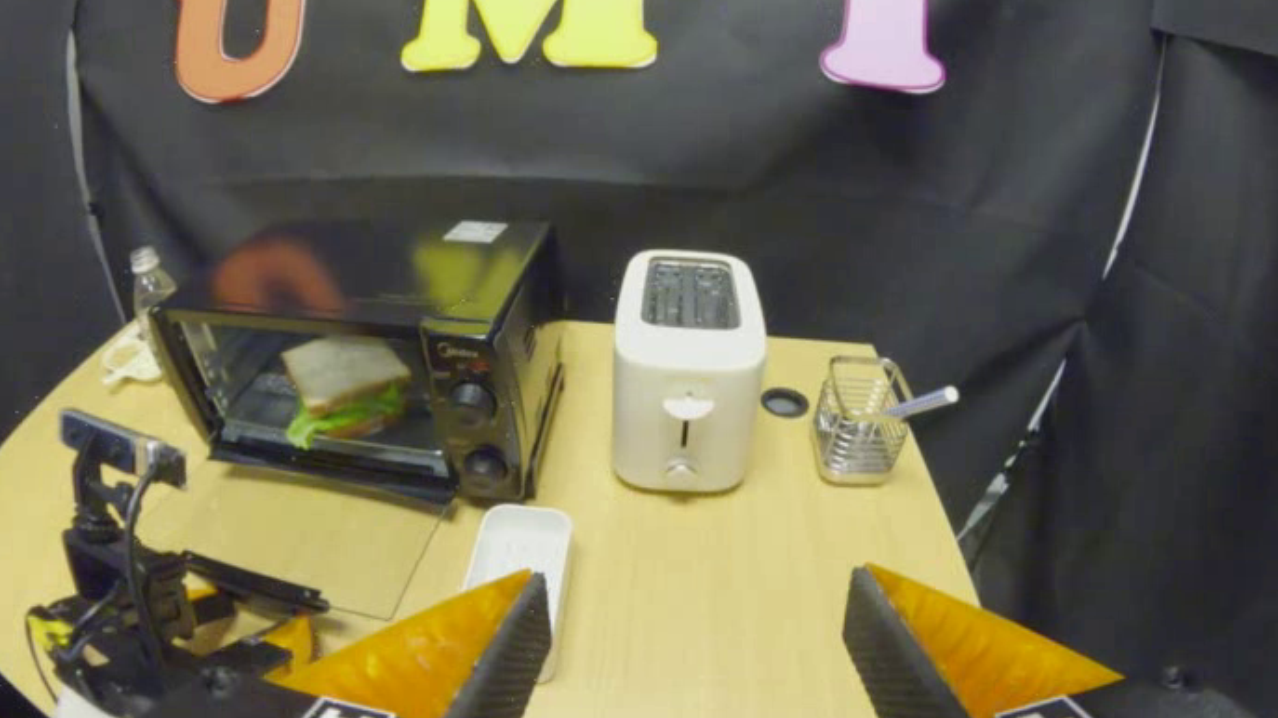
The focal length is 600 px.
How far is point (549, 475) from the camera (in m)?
0.518
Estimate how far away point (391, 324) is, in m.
0.382
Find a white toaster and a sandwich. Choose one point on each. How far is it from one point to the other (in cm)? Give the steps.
White toaster: at (689, 371), depth ≈ 44.2 cm
Sandwich: at (348, 376), depth ≈ 46.1 cm
Difference across the image ≈ 29.2 cm
Depth difference = 46.1 - 44.2 = 1.9 cm
Total distance = √(difference across the image² + depth difference²) = √(29.2² + 1.9²) = 29.3 cm
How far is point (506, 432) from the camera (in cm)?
42.7
